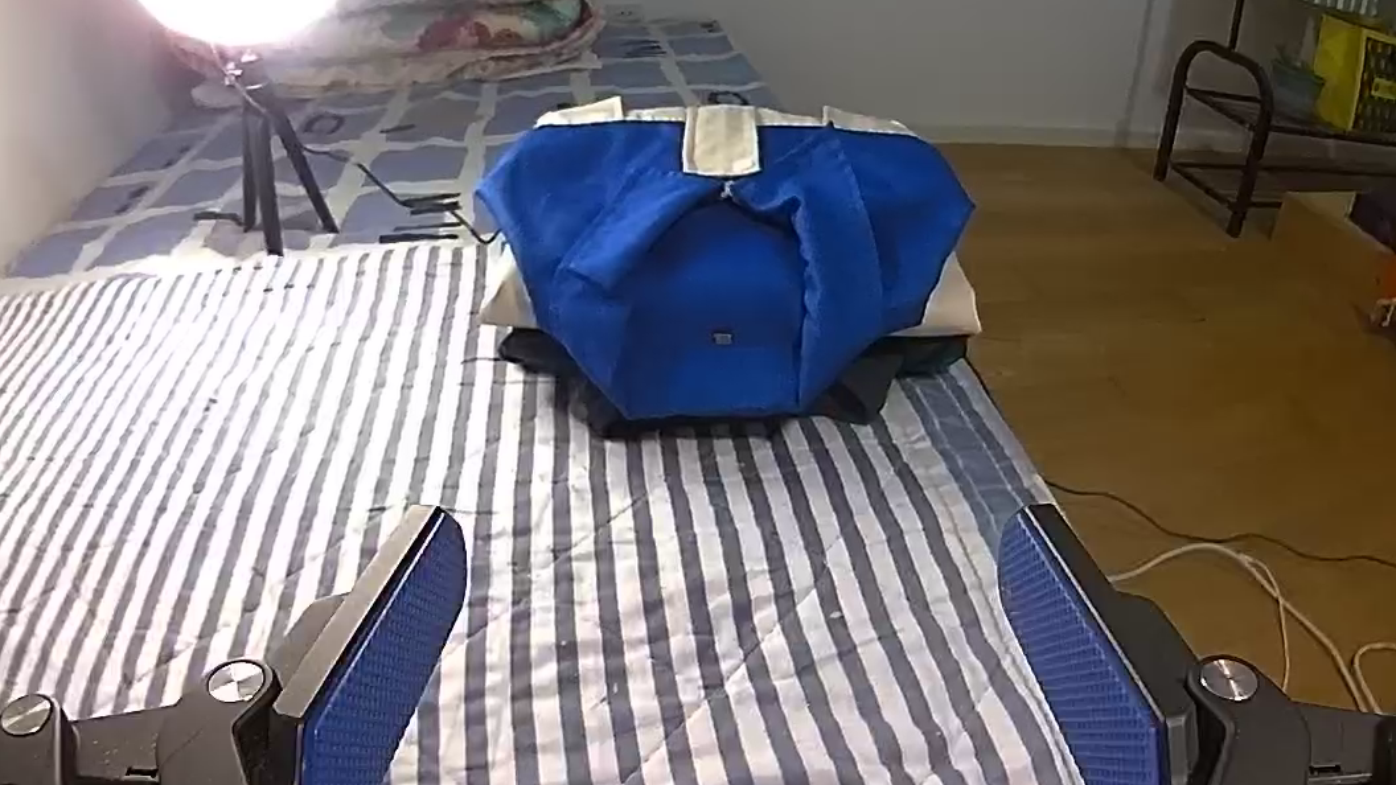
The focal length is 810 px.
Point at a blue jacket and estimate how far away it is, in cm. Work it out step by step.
Location: (736, 278)
Endpoints: (517, 270), (952, 255)
Apparent span = √((952 - 517)² + (270 - 255)²) = 435 px
Real span ≈ 26.3 cm
Distance = focal length × real span / apparent span = 810 × 26.3 / 435 = 49.0 cm
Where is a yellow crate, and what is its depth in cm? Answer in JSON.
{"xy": [1371, 73], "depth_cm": 176.5}
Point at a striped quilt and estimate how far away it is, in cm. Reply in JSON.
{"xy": [247, 476], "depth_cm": 42.2}
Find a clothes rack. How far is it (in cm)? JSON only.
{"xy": [1345, 132], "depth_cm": 180.7}
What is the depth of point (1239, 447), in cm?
108.4
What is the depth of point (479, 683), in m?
0.313
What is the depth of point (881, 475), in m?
0.442
